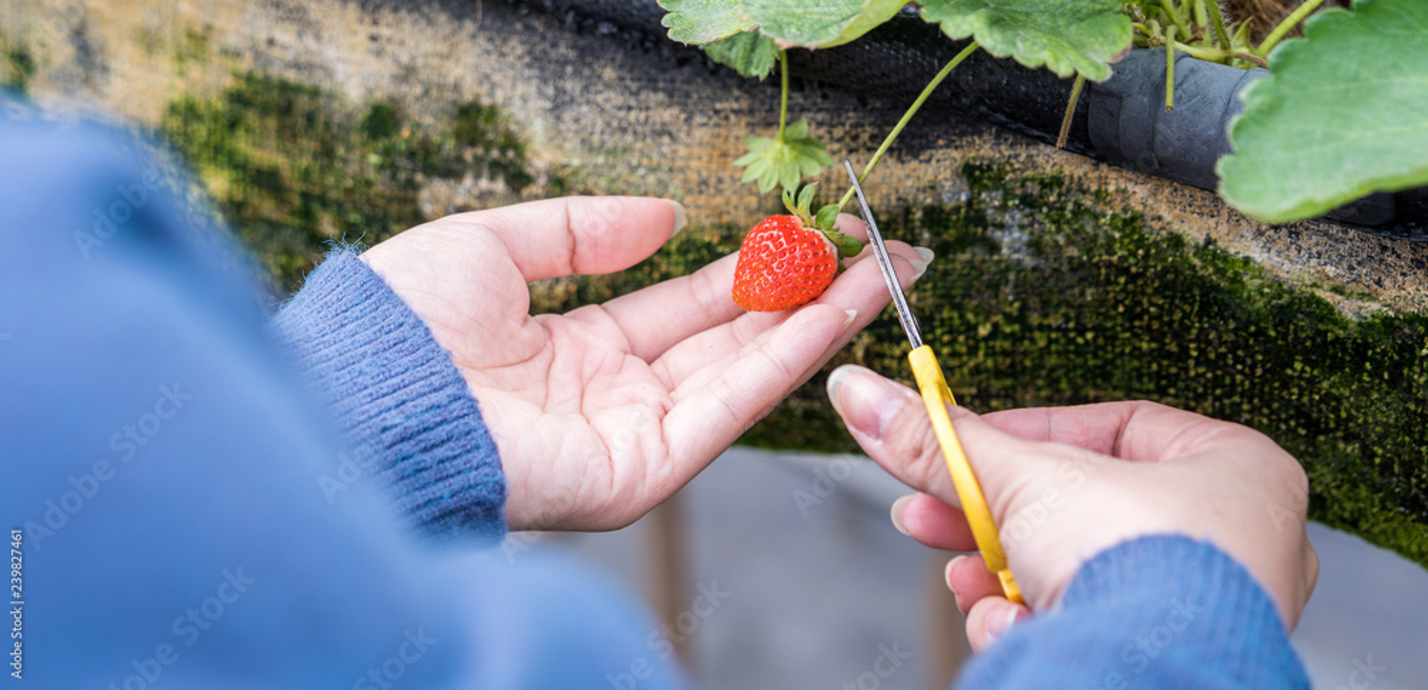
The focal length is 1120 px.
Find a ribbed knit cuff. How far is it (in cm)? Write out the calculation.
Location: (396, 396)
Endpoints: (313, 270), (493, 536)
Size in the image = sqrt((493 - 313)**2 + (536 - 270)**2) = 321 px
Real size ~ 8.8 cm
Distance = focal length * real size / size in the image = 1120 * 8.8 / 321 = 30.7 cm
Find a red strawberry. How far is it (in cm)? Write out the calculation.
Location: (790, 257)
Endpoints: (738, 305), (837, 215)
Size in the image = sqrt((837 - 738)**2 + (305 - 215)**2) = 134 px
Real size ~ 3.8 cm
Distance = focal length * real size / size in the image = 1120 * 3.8 / 134 = 31.8 cm
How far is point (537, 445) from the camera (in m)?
0.315
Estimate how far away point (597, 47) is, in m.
0.369
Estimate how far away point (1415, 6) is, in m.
0.235
